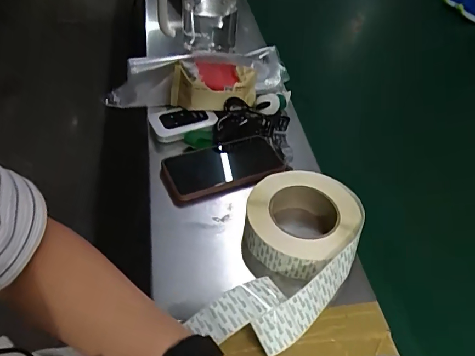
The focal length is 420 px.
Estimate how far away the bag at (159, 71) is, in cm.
64.8
